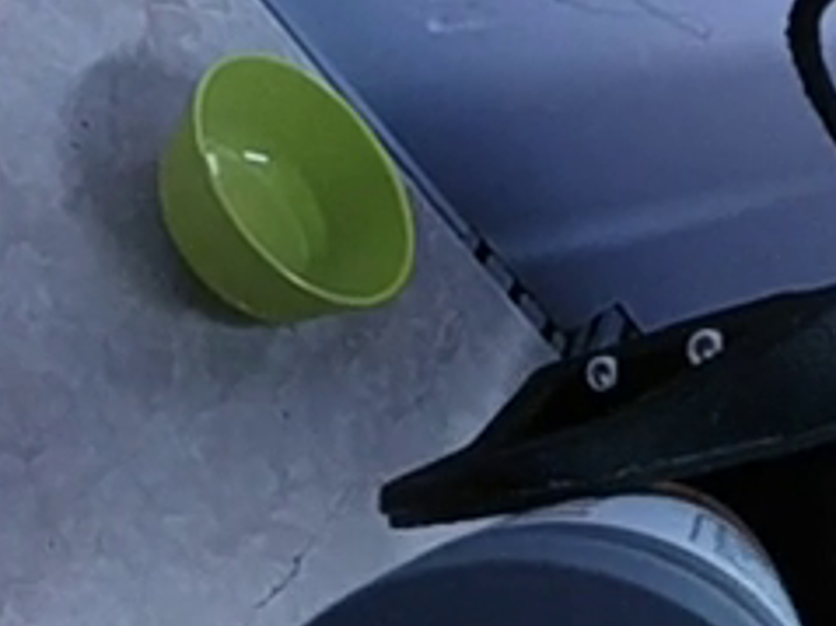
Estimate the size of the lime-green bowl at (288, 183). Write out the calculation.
Actual size ~ 10.6 cm
Edge pixels: (189, 110), (382, 303)
Apparent size = sqrt((382 - 189)**2 + (303 - 110)**2) = 273 px
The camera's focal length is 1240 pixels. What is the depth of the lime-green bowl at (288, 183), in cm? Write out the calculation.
Distance = focal length * actual size / apparent size = 1240 * 10.6 / 273 = 48.1 cm
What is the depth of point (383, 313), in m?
0.558
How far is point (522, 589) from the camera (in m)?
0.086
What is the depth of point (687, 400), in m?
0.167
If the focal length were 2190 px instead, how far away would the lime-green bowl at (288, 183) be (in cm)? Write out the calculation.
Distance = focal length * actual size / apparent size = 2190 * 10.6 / 273 = 85.0 cm
